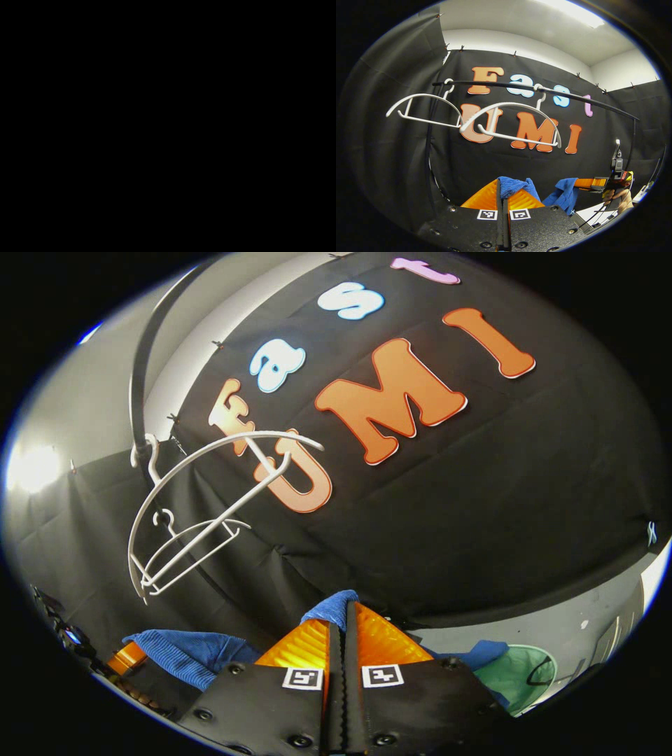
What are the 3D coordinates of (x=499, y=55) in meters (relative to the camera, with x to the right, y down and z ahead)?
(-0.040, -0.804, 0.908)

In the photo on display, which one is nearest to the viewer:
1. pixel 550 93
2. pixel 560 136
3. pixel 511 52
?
pixel 550 93

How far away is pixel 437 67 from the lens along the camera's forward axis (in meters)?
0.736

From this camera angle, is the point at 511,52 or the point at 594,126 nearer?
the point at 594,126

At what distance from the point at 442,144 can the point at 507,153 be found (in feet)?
1.765

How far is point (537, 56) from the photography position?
1172mm

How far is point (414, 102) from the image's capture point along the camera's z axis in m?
0.552

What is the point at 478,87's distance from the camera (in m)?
0.847

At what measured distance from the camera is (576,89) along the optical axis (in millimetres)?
903

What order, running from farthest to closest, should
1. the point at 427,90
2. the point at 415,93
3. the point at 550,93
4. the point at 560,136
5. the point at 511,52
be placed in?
the point at 511,52
the point at 560,136
the point at 427,90
the point at 415,93
the point at 550,93

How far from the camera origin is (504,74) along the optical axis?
0.890 meters

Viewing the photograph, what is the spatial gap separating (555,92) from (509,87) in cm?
14.5

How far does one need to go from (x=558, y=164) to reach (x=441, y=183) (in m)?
1.107

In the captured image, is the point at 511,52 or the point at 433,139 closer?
the point at 433,139

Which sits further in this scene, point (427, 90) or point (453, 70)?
point (453, 70)

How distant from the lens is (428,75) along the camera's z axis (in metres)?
0.638

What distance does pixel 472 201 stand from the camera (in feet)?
0.266

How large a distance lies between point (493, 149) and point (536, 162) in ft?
1.206

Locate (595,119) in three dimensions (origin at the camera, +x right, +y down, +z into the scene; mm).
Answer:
(902, -80, 840)

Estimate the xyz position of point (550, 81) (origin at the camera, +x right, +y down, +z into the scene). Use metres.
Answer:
(0.437, -0.476, 0.913)

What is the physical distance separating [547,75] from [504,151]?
2.868ft

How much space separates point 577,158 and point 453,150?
42.38 inches

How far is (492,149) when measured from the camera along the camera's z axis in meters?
0.832
